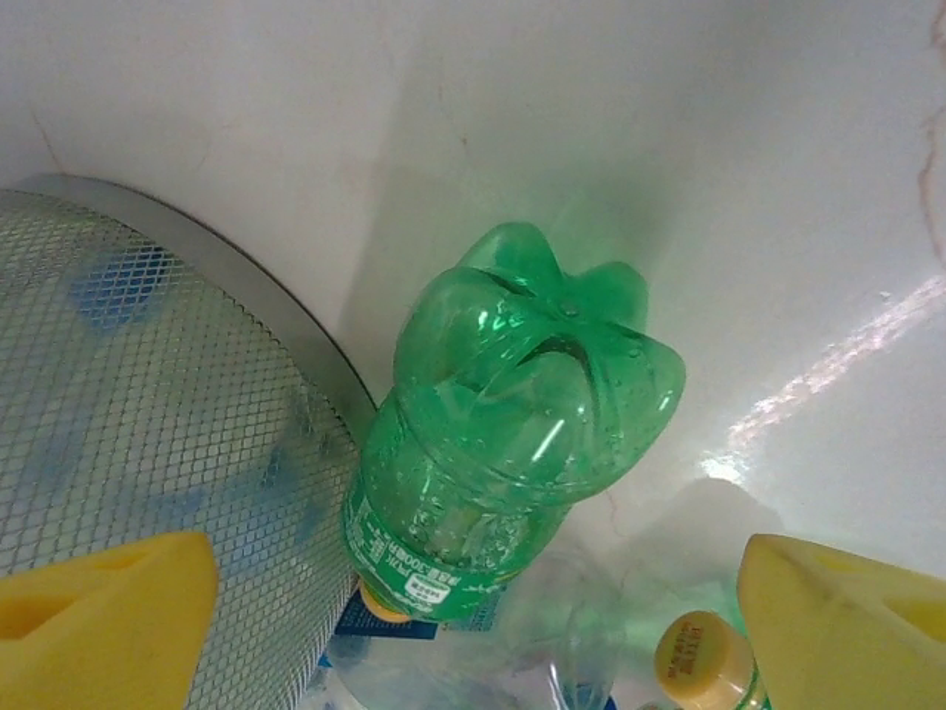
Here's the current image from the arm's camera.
how far ahead of the gripper tips is the green bottle at (534, 392) along its axis Answer: About 3.2 centimeters, forward only.
Under 20 centimeters from my fingertips to the yellow cap at (704, 664)? Answer yes or no. Answer: yes
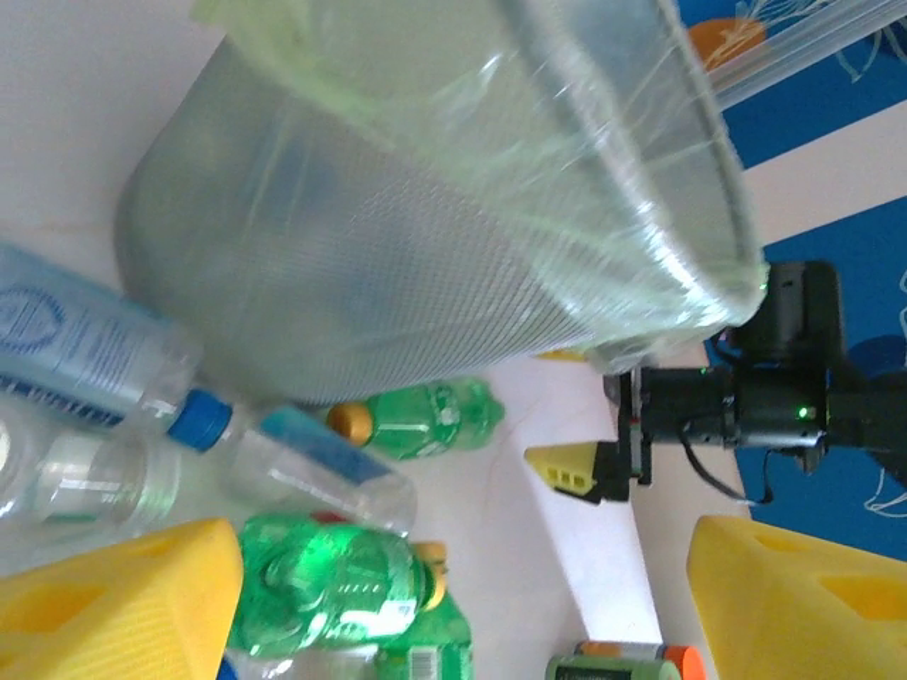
how far ahead of the gripper tips is the blue label at (288, 425) along its axis Answer: About 20.1 centimeters, forward only.
Under 10 centimeters from my fingertips to the blue cap at (203, 418)? Answer yes or no. Answer: no
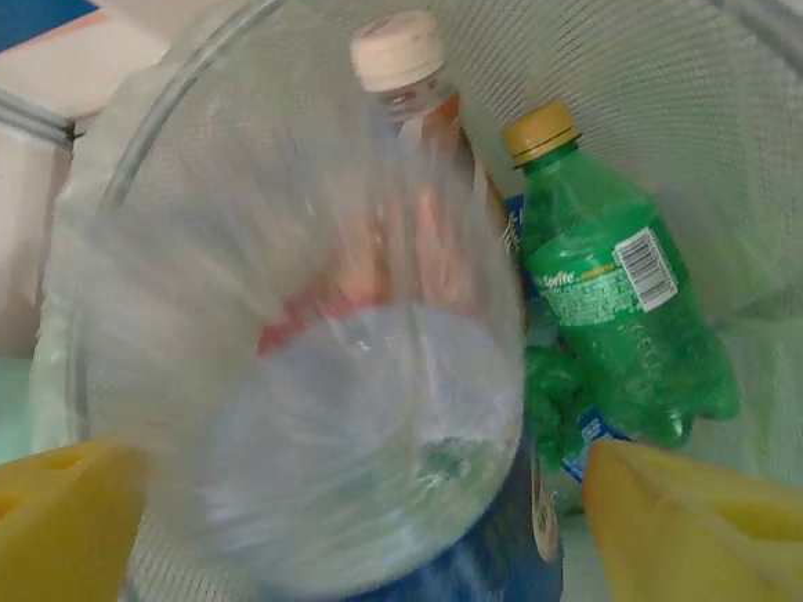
how far ahead of the gripper tips is the yellow cap at (546, 129) along its axis Answer: About 16.6 centimeters, forward only.
Under 8.4 centimeters from my fingertips to the green label? Answer yes or no. Answer: no
